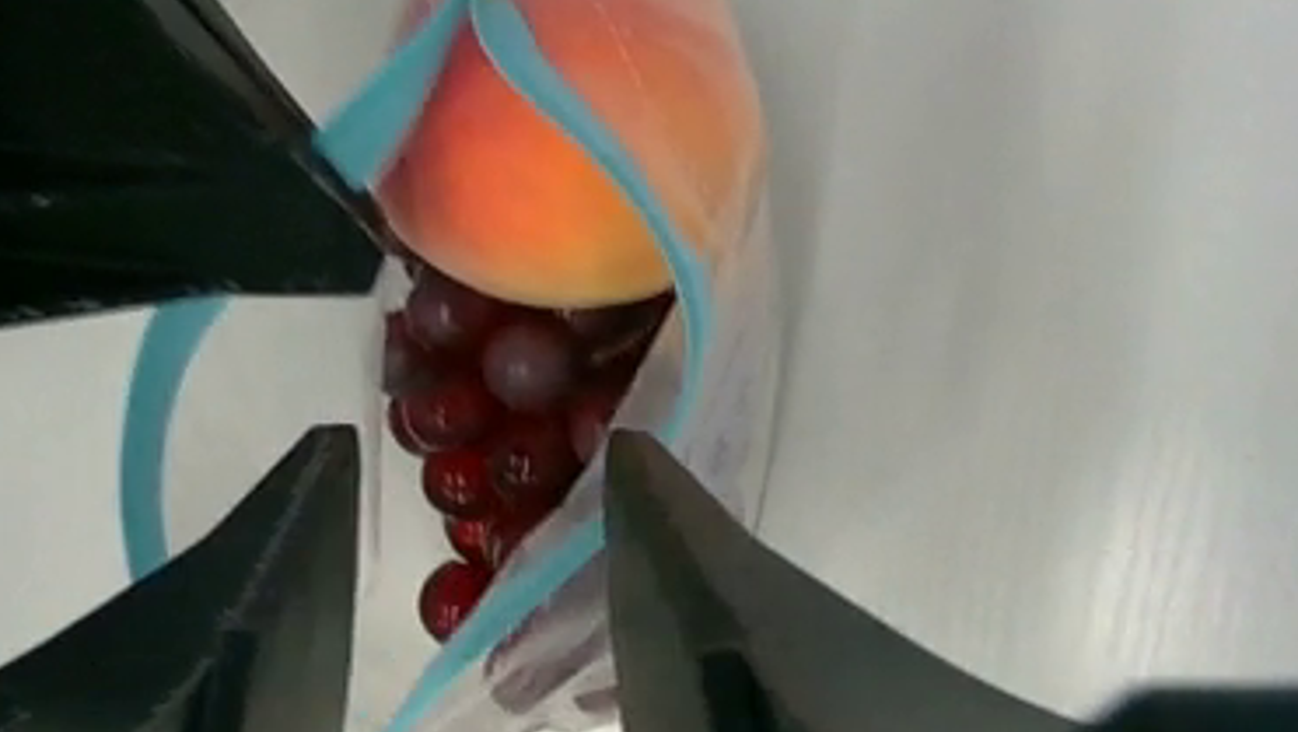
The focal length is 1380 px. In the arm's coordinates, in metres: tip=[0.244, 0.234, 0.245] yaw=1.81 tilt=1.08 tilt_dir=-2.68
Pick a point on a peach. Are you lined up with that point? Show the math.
Peach: pixel (491, 190)
Spot straight below the gripper: (826, 487)
Gap right in the image ~ -0.033 m
Gap up in the image ~ 0.051 m
Image right, in the arm's axes = (cos(yaw), sin(yaw)) = (cos(1.81), sin(1.81)) = (-0.237, 0.972)
Image up, in the arm's axes = (-sin(yaw), cos(yaw)) = (-0.972, -0.237)
Move = gap right * image right + gap up * image up = -0.033 * (-0.237, 0.972) + 0.051 * (-0.972, -0.237) = (-0.042, -0.044) m
New position = tip + move = (0.244, 0.234) + (-0.042, -0.044) = (0.202, 0.190) m
Distance to move = sqrt((-0.042)**2 + (-0.044)**2) = 0.061 m
Lined up (within 0.02 m)? 0.061 >= 0.02, so no
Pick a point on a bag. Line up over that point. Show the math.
Bag: pixel (554, 131)
Spot straight below the gripper: (826, 487)
Gap right in the image ~ -0.019 m
Gap up in the image ~ 0.059 m
Image right, in the arm's axes = (cos(yaw), sin(yaw)) = (cos(1.81), sin(1.81)) = (-0.237, 0.972)
Image up, in the arm's axes = (-sin(yaw), cos(yaw)) = (-0.972, -0.237)
Move = gap right * image right + gap up * image up = -0.019 * (-0.237, 0.972) + 0.059 * (-0.972, -0.237) = (-0.053, -0.032) m
New position = tip + move = (0.244, 0.234) + (-0.053, -0.032) = (0.191, 0.202) m
Distance to move = sqrt((-0.053)**2 + (-0.032)**2) = 0.062 m
Already lined up (within 0.02 m)? 0.062 >= 0.02, so no
